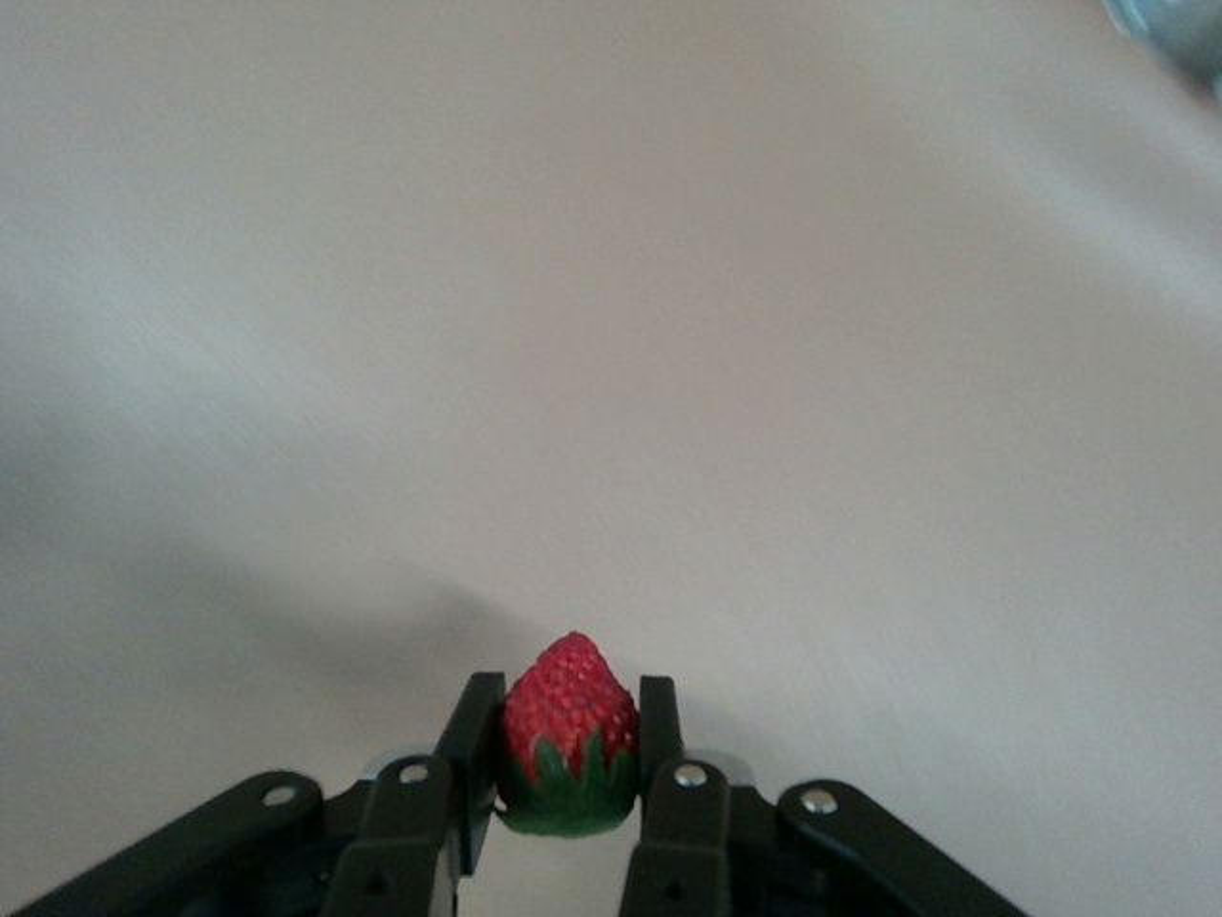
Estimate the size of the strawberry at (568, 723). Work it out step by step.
True span ≈ 3.7 cm
Edges: (568, 635), (568, 835)
Apparent span = 835 - 635 = 200 px
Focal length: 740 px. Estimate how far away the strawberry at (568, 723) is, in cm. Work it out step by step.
Depth = focal length · true span / apparent span = 740 · 3.7 / 200 = 13.7 cm
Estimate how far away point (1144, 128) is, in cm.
26.8
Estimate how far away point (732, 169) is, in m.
0.243
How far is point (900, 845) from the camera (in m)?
0.100
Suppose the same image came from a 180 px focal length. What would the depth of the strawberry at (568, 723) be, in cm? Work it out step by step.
Depth = focal length · true span / apparent span = 180 · 3.7 / 200 = 3.3 cm
